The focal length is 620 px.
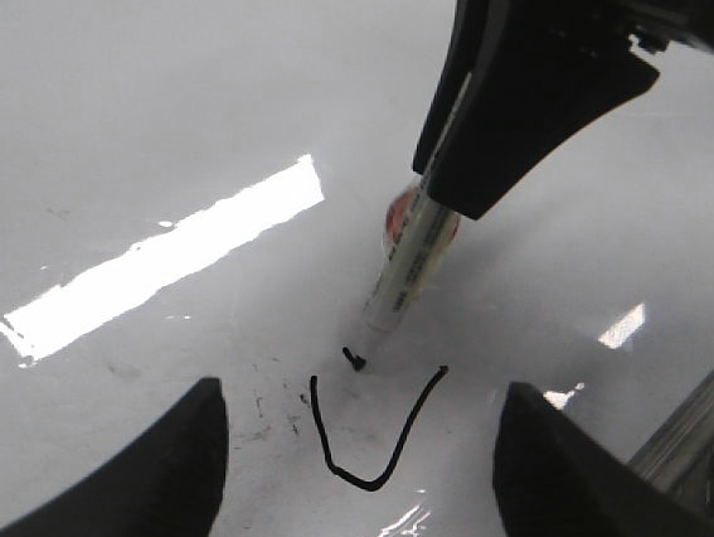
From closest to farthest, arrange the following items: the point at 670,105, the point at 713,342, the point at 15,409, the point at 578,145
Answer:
the point at 15,409, the point at 713,342, the point at 578,145, the point at 670,105

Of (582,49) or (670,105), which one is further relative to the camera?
(670,105)

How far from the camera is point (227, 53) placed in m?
0.309

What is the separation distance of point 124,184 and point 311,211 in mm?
80

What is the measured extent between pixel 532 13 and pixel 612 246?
0.188 meters

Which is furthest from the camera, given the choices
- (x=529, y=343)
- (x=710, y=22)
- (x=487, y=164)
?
(x=529, y=343)

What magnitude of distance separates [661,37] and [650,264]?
0.618 feet

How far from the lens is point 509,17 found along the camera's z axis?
161 mm

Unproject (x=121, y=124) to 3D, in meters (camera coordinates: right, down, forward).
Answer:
(-0.104, -0.064, 0.275)

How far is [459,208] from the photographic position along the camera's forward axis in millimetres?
201

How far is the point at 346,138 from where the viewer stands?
1.000 feet

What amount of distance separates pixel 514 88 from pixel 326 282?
124 mm

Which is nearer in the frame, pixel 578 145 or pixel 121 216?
pixel 121 216

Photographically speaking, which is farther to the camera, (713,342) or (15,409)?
(713,342)

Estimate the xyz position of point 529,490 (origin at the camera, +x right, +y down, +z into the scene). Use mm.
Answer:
(26, 34, 96)

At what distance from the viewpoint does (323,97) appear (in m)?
0.312

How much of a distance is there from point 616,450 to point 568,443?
201 millimetres

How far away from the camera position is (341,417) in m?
0.243

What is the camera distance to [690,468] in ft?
0.894

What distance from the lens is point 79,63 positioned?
11.14 inches

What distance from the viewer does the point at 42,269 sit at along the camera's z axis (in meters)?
0.239

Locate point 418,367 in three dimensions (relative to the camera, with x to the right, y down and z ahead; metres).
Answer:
(0.026, 0.041, 0.261)

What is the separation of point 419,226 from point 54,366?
13.9 centimetres
